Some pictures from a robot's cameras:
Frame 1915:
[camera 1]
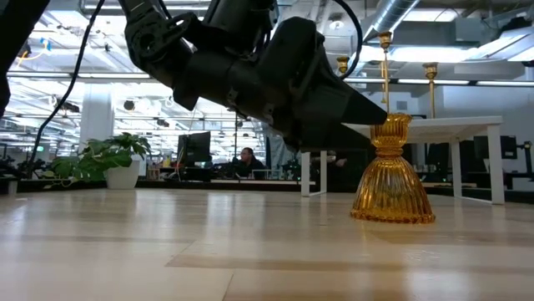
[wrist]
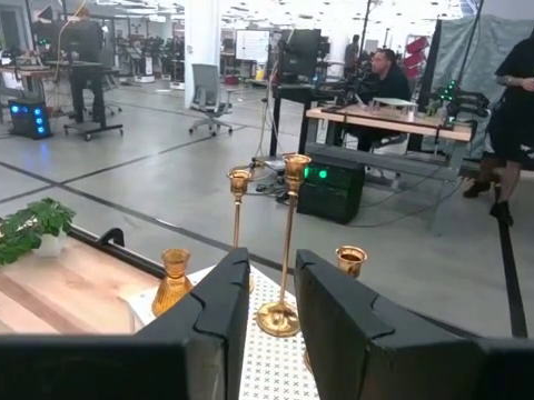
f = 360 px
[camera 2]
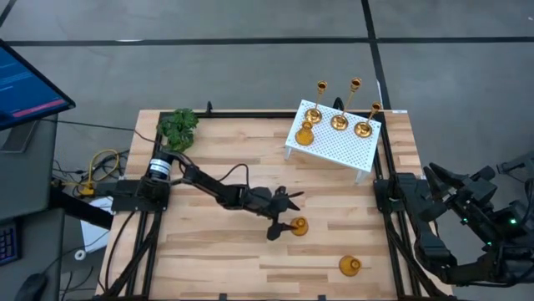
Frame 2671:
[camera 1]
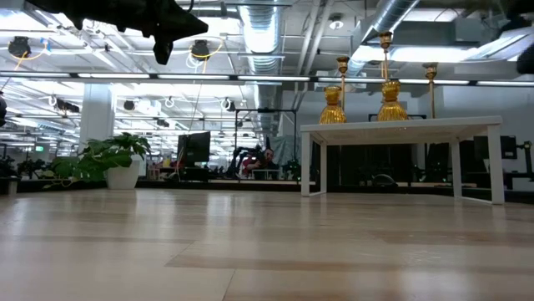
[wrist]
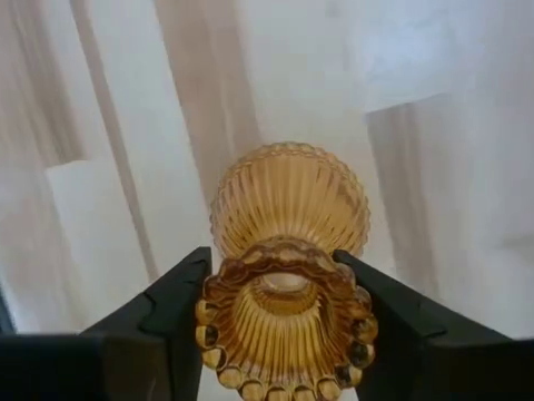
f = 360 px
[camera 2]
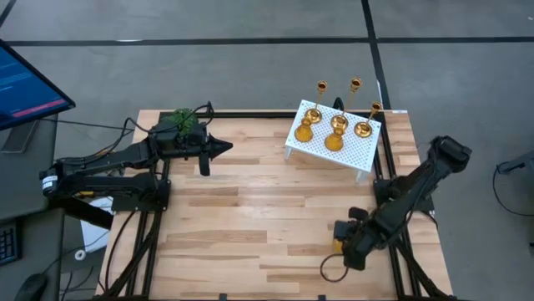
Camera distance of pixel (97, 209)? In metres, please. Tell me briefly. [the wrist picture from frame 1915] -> Estimated at 2.75 meters.
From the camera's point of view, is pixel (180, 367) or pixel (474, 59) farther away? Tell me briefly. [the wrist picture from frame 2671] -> Probably pixel (474, 59).
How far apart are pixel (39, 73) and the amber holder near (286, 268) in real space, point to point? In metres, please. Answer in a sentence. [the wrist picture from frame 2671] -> My estimate is 0.17 meters.
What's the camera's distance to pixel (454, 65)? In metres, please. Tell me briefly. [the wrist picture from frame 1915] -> Maybe 3.66 meters.
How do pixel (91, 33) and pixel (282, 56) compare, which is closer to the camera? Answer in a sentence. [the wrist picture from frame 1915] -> It looks like pixel (282, 56) is nearer.
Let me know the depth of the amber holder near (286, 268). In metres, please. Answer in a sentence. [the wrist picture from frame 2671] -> The depth is 0.08 meters.
